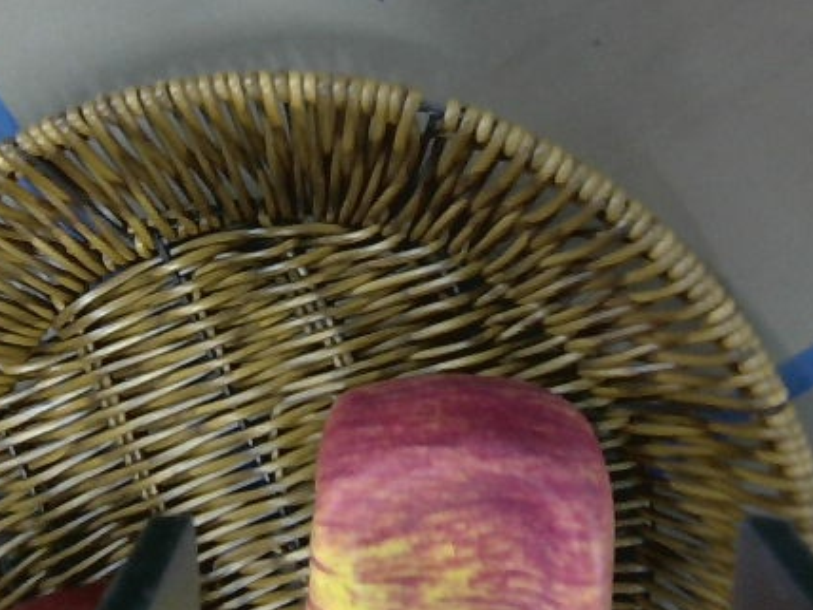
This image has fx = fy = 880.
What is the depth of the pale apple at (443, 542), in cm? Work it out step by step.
Physical size ≈ 5.9 cm
Opposite edges: (311, 536), (615, 550)
Size in pixels = √((615 - 311)² + (550 - 536)²) = 304 px
Distance from the camera = focal length · physical size / size in pixels = 880 · 5.9 / 304 = 17.1 cm
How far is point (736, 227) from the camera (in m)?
0.222
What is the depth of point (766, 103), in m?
0.217
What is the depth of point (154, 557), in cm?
13.2
